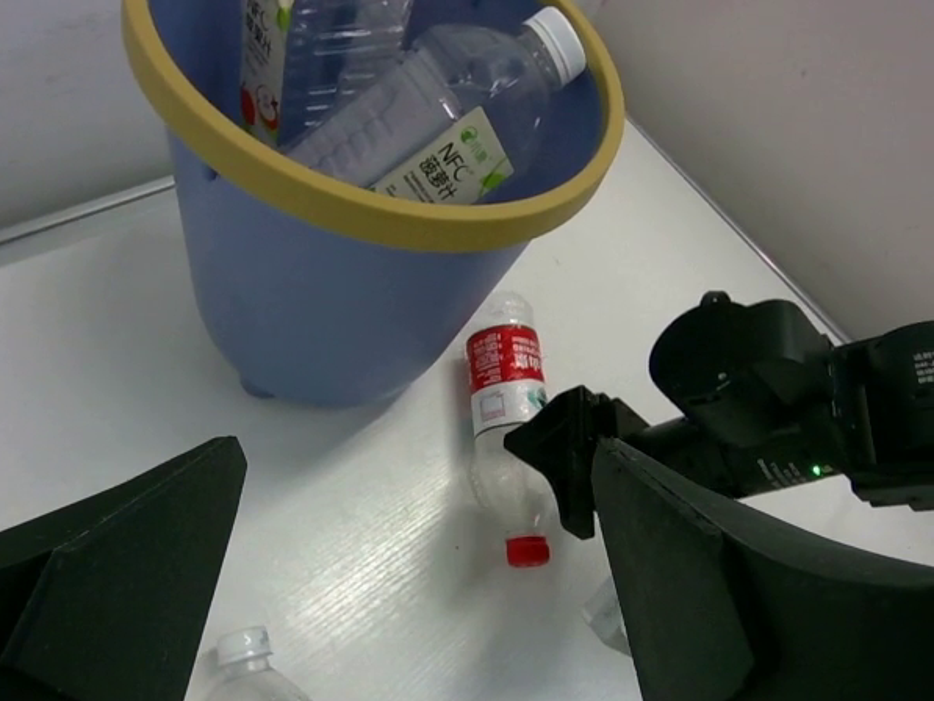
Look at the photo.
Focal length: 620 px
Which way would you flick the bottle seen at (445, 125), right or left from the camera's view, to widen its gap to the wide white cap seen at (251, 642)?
right
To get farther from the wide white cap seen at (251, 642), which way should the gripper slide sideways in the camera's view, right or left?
right
